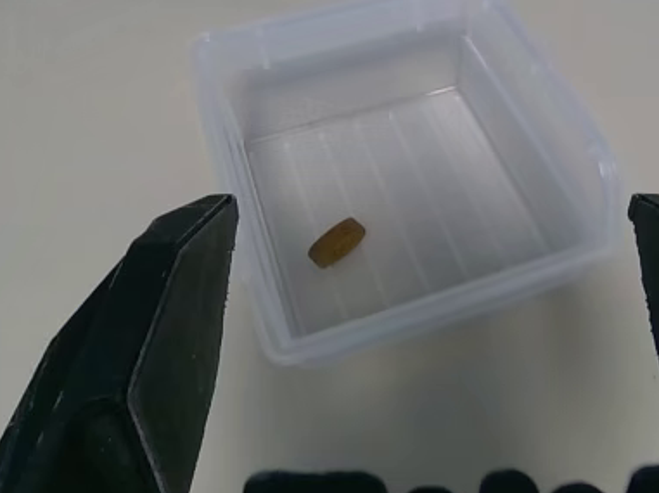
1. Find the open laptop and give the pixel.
The camera can't see the open laptop from here.
2. From the camera, how far is the box at (407, 154)? Tell me briefly.
Roughly 24.2 cm.
3. Could you tell me how far apart the medicine at (339, 244) and the point at (104, 440) really are? Tell me briefly.
Somewhere around 13.7 cm.
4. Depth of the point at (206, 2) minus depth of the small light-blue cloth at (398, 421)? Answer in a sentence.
I can't answer that: there isn't a small light-blue cloth in the photo.
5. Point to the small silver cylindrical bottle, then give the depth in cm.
This photo doesn't show any small silver cylindrical bottle.
